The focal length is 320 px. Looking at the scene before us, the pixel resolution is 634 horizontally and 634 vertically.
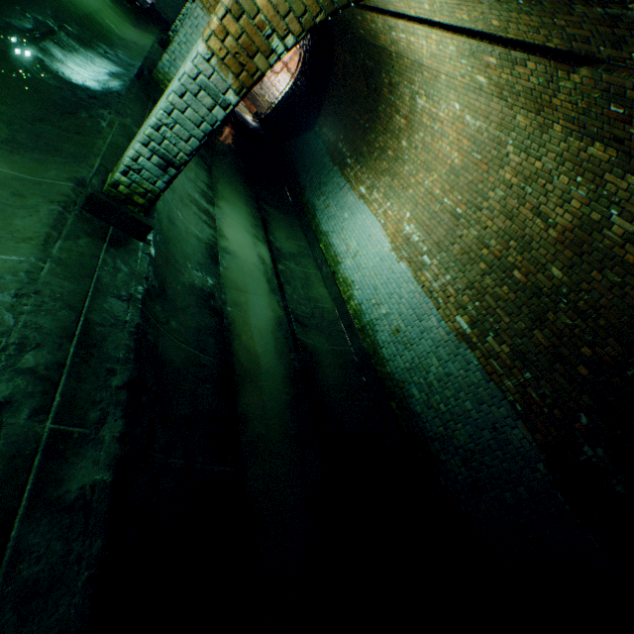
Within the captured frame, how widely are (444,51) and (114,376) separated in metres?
6.25

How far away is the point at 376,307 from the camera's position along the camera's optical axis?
6789 mm

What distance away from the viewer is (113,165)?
3.95 m

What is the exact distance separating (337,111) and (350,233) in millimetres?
5744

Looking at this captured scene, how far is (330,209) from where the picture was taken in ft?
30.6

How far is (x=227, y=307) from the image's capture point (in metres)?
4.88

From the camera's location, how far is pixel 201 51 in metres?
2.54

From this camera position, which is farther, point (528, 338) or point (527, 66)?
point (528, 338)

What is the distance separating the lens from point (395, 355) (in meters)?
6.05

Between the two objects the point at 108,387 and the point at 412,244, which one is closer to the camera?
the point at 108,387

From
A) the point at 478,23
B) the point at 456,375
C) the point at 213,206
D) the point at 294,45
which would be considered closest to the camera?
the point at 294,45

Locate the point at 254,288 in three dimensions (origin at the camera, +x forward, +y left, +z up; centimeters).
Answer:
(593, 118, 53)

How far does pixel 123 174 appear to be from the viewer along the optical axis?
306 cm

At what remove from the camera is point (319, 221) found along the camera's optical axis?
372 inches

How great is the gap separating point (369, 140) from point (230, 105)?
24.2 ft

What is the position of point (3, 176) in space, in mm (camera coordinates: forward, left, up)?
(2916, 2884, 1289)

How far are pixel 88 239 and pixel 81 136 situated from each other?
2044 mm

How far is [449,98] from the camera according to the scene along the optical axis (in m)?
5.85

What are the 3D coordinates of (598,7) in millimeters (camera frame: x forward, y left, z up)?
(2262, -2011, 2209)

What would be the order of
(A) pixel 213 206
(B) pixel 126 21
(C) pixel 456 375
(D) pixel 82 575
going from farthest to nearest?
(B) pixel 126 21 > (A) pixel 213 206 > (C) pixel 456 375 > (D) pixel 82 575

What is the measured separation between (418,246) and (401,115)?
140 inches

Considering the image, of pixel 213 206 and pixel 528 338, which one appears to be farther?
pixel 213 206

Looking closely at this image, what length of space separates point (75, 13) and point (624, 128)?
10.9 m
